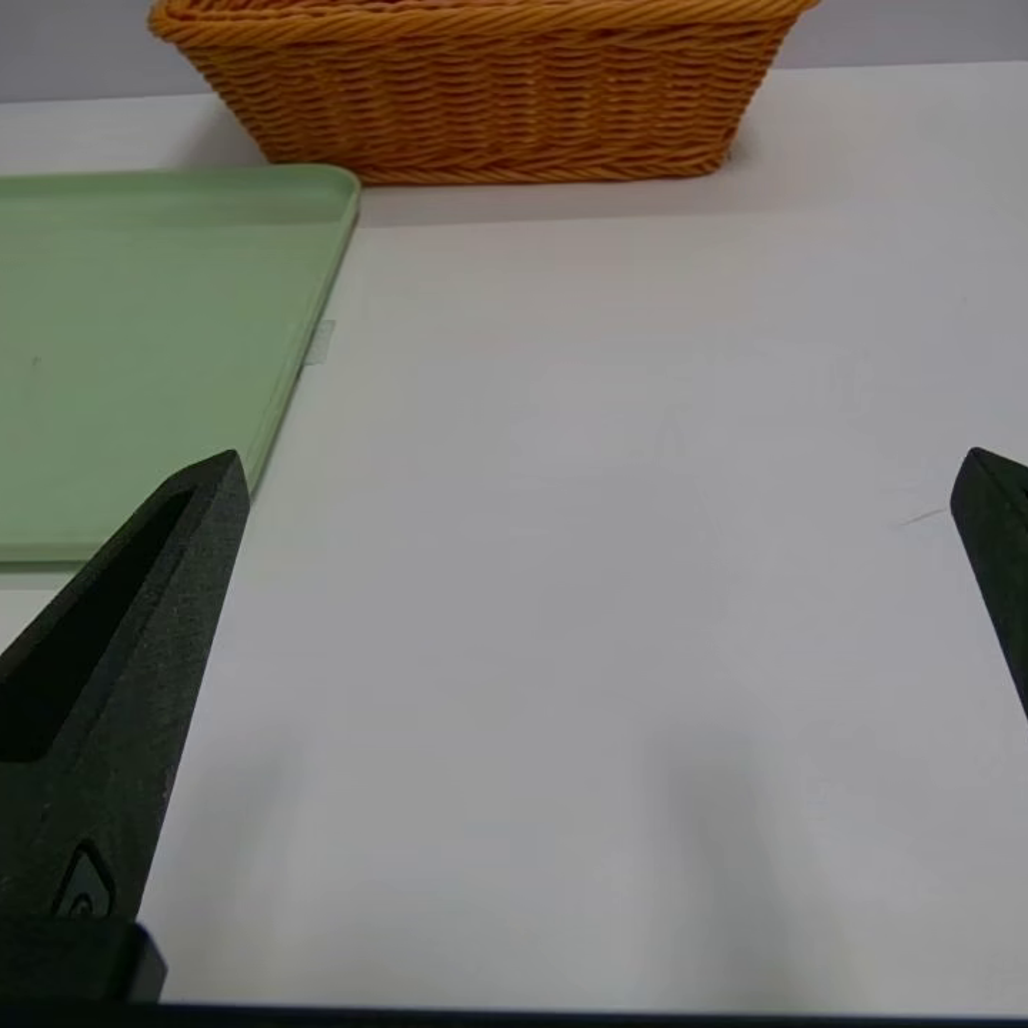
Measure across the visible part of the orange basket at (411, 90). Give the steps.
Actual size ≈ 24.0 cm
Edges: (217, 92), (753, 92)
Size in the image = 753 - 217 = 536 px
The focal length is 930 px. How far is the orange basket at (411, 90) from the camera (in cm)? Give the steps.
Depth = focal length · actual size / size in the image = 930 · 24.0 / 536 = 41.6 cm
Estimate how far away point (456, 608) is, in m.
0.248
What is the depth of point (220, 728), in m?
0.224
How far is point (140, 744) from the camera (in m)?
0.084
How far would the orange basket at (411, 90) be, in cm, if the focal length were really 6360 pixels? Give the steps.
Depth = focal length · actual size / size in the image = 6360 · 24.0 / 536 = 284.8 cm
